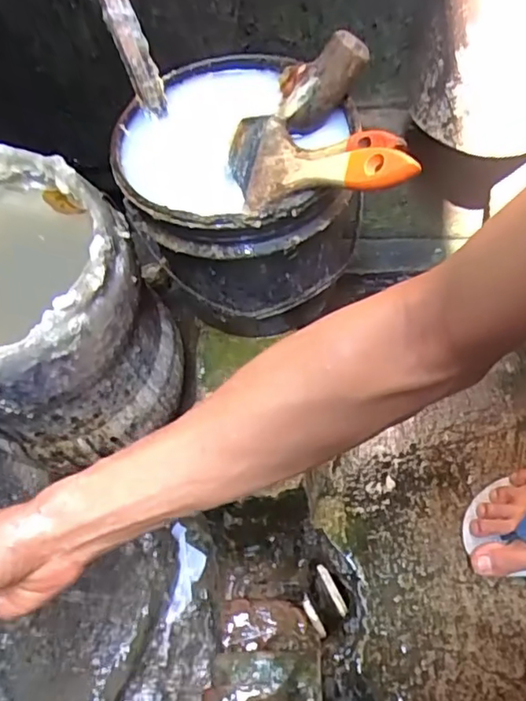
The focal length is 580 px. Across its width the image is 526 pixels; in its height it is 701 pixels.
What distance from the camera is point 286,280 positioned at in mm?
516

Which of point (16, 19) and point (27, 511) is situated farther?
point (16, 19)

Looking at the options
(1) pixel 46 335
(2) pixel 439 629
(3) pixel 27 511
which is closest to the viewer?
(3) pixel 27 511

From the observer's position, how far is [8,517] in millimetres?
349

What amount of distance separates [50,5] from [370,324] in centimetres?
47.8

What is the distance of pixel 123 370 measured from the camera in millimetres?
566

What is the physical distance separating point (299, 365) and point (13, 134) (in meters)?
0.54

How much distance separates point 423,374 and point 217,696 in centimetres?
32.0

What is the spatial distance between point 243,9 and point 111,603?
589 mm

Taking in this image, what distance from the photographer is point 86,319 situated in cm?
47.6

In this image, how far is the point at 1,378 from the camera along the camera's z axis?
456 millimetres

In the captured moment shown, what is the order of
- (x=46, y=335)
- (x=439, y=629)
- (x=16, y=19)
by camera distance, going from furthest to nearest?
(x=16, y=19) → (x=439, y=629) → (x=46, y=335)

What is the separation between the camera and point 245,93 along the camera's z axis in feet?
1.76

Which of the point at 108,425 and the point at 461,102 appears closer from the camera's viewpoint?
the point at 461,102

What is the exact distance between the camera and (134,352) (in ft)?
1.88

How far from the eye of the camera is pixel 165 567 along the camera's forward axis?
616 millimetres

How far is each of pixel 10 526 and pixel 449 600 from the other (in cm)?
39.5

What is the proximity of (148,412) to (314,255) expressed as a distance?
0.25 m

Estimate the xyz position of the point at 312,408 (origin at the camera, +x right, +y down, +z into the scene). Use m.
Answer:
(0.027, 0.032, 0.318)

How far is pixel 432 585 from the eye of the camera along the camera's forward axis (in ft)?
1.77

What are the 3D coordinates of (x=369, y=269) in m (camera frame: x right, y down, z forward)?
(0.128, -0.095, 0.695)

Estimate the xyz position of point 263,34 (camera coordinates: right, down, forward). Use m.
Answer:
(0.001, -0.304, 0.576)

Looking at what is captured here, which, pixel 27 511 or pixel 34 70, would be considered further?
pixel 34 70
